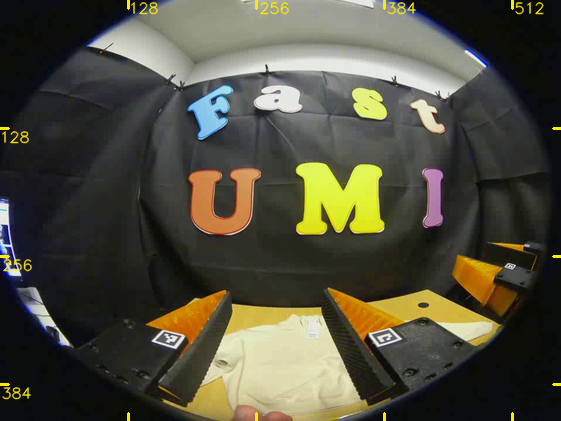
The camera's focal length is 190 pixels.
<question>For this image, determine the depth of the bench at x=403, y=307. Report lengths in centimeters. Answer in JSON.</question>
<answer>{"estimate_cm": 51.1}</answer>
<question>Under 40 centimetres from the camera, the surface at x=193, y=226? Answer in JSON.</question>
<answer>{"estimate": false}</answer>
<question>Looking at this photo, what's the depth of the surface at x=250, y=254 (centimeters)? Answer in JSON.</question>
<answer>{"estimate_cm": 66.2}</answer>
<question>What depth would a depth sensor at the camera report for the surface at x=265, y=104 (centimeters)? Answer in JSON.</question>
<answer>{"estimate_cm": 70.7}</answer>
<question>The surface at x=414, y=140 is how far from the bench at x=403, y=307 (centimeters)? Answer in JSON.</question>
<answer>{"estimate_cm": 79.8}</answer>
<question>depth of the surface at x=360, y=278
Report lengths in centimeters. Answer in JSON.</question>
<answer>{"estimate_cm": 63.1}</answer>
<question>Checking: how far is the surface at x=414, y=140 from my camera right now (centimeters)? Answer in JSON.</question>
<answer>{"estimate_cm": 61.9}</answer>
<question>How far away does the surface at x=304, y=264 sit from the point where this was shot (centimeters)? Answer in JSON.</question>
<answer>{"estimate_cm": 64.6}</answer>
